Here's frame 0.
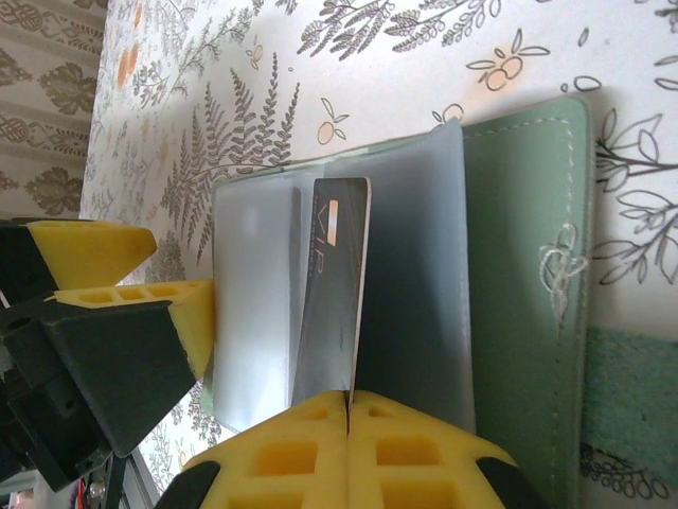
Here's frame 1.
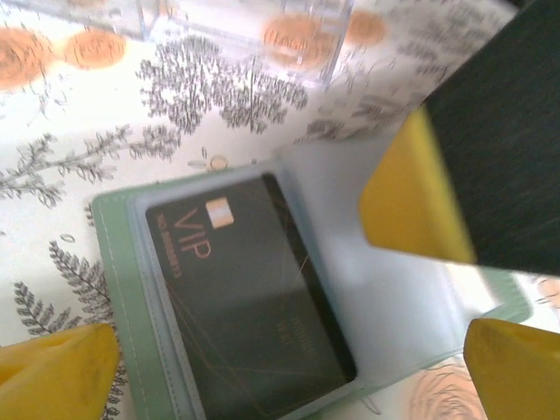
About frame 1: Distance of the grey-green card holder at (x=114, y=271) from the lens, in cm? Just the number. 13.2
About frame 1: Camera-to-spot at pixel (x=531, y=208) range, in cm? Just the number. 6.2
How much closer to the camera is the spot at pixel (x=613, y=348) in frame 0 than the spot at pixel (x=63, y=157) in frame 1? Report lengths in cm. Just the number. 8.0
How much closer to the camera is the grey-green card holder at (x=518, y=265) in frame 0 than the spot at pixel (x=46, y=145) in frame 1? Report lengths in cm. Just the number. 6.6
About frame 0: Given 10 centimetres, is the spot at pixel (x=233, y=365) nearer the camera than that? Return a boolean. False
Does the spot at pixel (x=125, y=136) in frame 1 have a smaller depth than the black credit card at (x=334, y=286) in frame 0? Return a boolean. False
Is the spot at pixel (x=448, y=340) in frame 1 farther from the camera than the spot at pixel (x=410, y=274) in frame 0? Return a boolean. True
